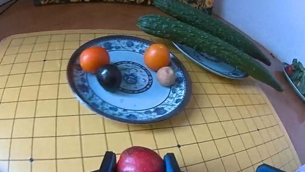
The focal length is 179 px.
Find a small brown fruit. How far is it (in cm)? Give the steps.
Pixel: (166, 76)
Edge pixels: (162, 67), (170, 86)
Size in pixels = sqrt((170 - 162)**2 + (86 - 67)**2) = 21 px
Real size ~ 2.5 cm
Depth = focal length * real size / size in pixels = 179 * 2.5 / 21 = 21.3 cm
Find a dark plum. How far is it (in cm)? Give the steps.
Pixel: (109, 77)
Edge pixels: (104, 66), (115, 88)
Size in pixels = sqrt((115 - 104)**2 + (88 - 66)**2) = 25 px
Real size ~ 2.6 cm
Depth = focal length * real size / size in pixels = 179 * 2.6 / 25 = 18.6 cm
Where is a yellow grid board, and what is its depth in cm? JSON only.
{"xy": [218, 128], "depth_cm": 20.1}
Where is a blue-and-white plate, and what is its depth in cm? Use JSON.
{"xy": [134, 110], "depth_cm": 18.3}
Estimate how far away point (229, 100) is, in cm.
23.8
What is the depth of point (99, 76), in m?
0.176
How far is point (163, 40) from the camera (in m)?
0.290
